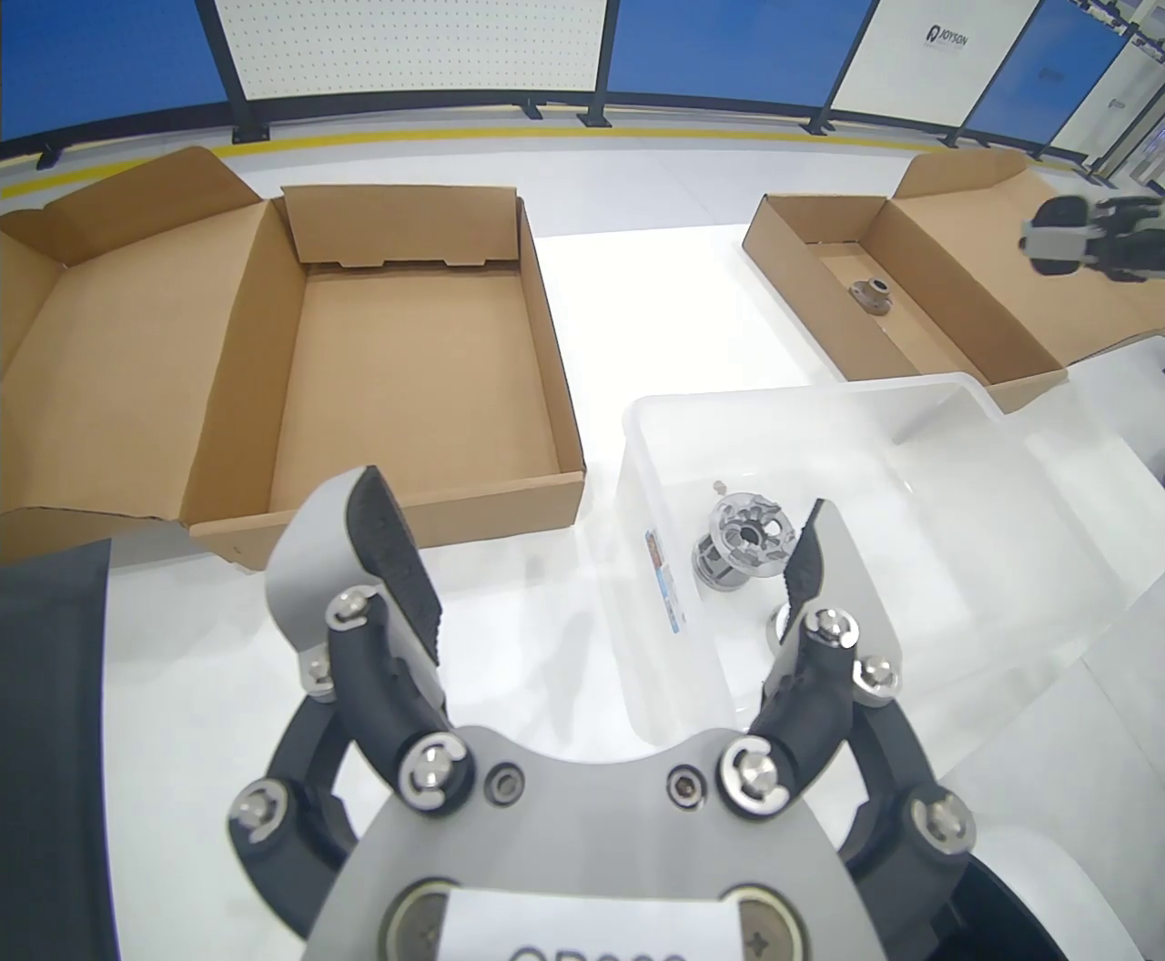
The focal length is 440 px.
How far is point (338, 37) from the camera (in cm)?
117.0
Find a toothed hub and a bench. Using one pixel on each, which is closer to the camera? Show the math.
Toothed hub: at (744, 542), depth ≈ 27.5 cm
Bench: at (638, 298), depth ≈ 45.1 cm
Comparison: 27.5 < 45.1
Closer to the camera: toothed hub
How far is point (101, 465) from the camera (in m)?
0.243
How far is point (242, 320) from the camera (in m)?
0.304
